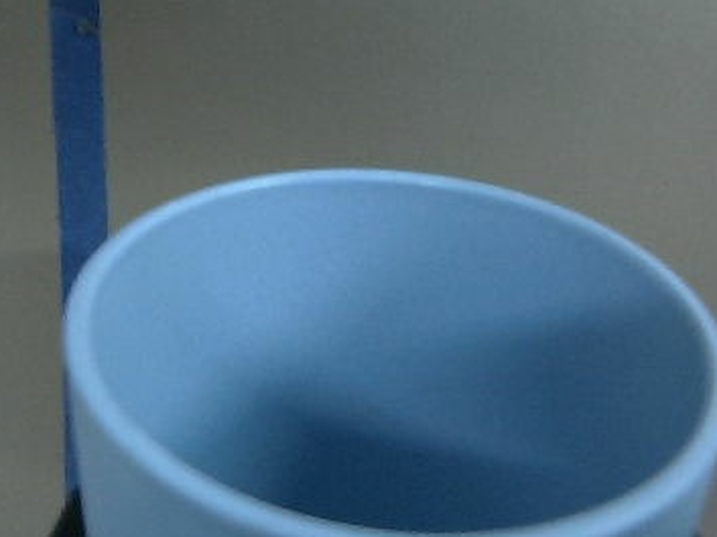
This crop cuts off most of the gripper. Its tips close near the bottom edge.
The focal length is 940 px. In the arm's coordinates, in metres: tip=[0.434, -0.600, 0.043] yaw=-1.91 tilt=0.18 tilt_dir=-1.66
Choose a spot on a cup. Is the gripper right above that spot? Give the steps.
Cup: pixel (395, 397)
Where the gripper would land: (356, 516)
Error right in the picture ≈ 0.004 m
Error up in the picture ≈ 0.023 m
Picture right, in the arm's axes = (cos(yaw), sin(yaw)) = (cos(-1.91), sin(-1.91)) = (-0.333, -0.943)
Picture up, in the arm's axes = (-sin(yaw), cos(yaw)) = (0.943, -0.333)
Move = error right × picture right + error up × picture up = 0.004 × (-0.333, -0.943) + 0.023 × (0.943, -0.333) = (0.020, -0.011) m
Target = tip + move = (0.434, -0.600) + (0.020, -0.011) = (0.454, -0.611) m
Length of the move = √(0.020² + (-0.011)²) = 0.023 m
Lined up (within 0.02 m)? 0.023 ≥ 0.02, so no
